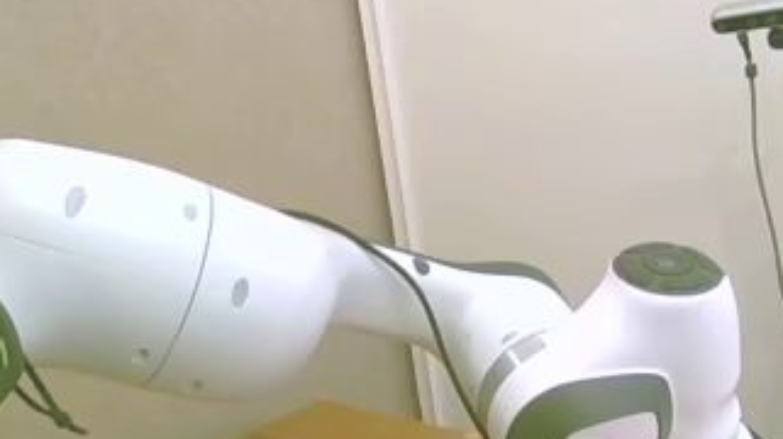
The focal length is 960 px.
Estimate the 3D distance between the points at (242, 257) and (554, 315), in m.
0.243
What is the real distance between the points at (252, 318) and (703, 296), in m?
0.272
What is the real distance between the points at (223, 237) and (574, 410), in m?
0.232
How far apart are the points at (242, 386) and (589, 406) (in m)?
0.206
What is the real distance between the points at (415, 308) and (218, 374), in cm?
19.7
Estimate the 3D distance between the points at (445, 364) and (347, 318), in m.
0.090
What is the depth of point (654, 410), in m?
0.576
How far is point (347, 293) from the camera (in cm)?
58.4
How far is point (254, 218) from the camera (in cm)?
46.5
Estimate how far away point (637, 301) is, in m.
0.571
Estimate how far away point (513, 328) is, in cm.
61.5
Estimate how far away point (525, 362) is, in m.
0.586
